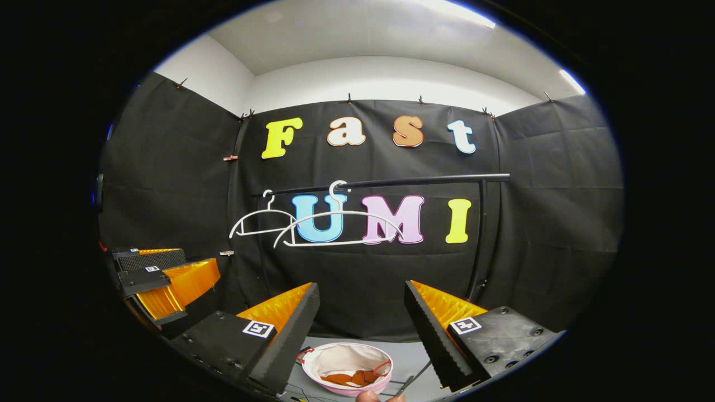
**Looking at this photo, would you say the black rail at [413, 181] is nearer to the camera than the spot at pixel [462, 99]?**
yes

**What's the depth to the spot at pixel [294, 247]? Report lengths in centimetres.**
The camera is 97.5 centimetres from the spot at pixel [294, 247].

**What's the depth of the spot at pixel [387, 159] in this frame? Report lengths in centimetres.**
Depth: 101.0 centimetres.

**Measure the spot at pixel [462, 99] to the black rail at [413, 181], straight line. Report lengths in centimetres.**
Approximately 141.1 centimetres.

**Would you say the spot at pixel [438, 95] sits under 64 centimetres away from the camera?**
no

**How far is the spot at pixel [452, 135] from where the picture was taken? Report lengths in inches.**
Estimated at 39.6 inches.

